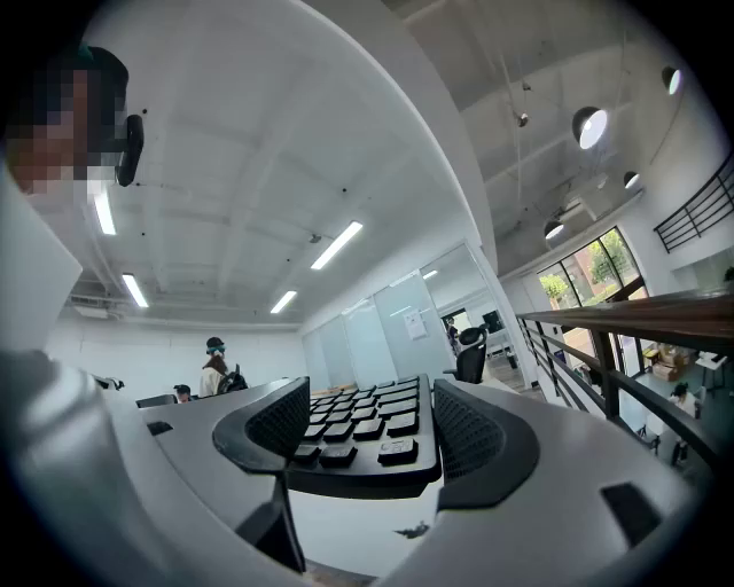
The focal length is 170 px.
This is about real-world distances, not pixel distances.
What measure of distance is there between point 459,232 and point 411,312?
4.685 feet

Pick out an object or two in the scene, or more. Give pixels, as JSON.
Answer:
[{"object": "keyboard", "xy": [361, 443]}]

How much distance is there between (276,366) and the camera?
4.164 metres

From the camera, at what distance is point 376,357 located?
9.898 ft

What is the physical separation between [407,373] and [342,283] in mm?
2273

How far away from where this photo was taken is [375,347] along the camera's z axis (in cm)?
305.8

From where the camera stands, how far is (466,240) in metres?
2.280

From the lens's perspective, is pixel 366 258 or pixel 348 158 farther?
pixel 366 258

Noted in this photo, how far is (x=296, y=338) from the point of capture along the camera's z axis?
4.925 metres

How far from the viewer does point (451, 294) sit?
240.5 cm

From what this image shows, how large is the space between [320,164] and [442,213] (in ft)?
6.331

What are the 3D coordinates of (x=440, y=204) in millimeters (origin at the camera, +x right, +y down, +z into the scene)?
(1133, -1378, 2407)

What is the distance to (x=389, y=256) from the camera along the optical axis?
3081 mm

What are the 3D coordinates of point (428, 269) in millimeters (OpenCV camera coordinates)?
(931, -361, 2580)

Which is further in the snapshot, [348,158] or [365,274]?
[365,274]

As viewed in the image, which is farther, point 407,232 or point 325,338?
point 325,338

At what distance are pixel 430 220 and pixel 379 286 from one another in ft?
4.693

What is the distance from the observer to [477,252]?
216.6 cm
